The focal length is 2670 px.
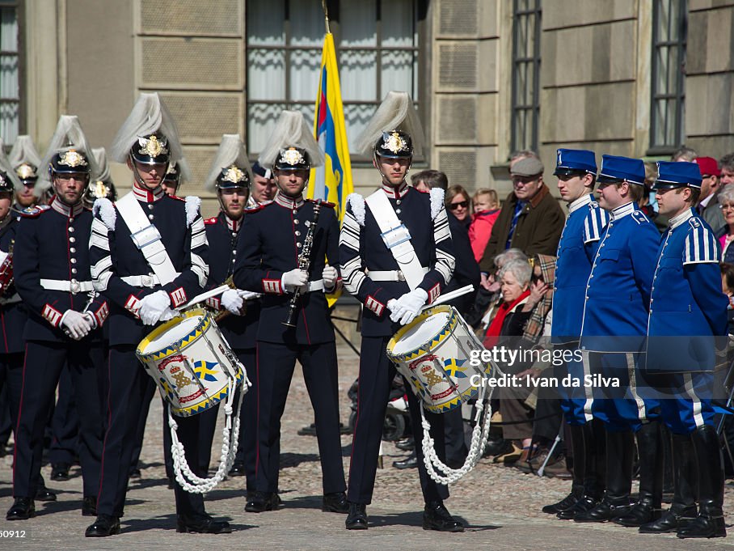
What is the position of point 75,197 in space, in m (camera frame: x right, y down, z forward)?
(-1.82, -0.49, 16.74)

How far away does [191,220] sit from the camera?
15.1 m

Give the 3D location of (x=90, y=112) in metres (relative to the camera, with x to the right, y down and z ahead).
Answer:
(-3.28, -1.93, 31.81)

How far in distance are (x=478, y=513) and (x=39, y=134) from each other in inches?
655

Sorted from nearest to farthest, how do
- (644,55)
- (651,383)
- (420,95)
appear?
(651,383)
(644,55)
(420,95)

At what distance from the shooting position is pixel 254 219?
55.4 ft

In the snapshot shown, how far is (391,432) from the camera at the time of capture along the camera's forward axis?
21.2 metres

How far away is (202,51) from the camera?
3193 centimetres

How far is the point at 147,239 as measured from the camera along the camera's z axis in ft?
48.6

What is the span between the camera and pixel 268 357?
16893mm

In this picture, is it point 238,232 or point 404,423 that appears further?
point 404,423

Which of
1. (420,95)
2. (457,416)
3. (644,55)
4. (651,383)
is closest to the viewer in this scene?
(651,383)

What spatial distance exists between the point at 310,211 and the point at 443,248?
5.88 ft

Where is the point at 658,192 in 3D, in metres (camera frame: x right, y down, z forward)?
(1.62, -0.46, 14.88)

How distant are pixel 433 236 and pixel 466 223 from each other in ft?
25.4

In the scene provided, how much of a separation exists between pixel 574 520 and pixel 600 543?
179cm

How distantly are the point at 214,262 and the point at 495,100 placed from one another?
46.5 ft

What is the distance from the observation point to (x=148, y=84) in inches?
1252

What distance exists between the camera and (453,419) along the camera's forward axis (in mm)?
18748

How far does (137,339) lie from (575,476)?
3.02 m

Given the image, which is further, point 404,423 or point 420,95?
point 420,95

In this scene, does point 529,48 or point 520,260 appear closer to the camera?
point 520,260

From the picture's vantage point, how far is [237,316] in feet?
59.6
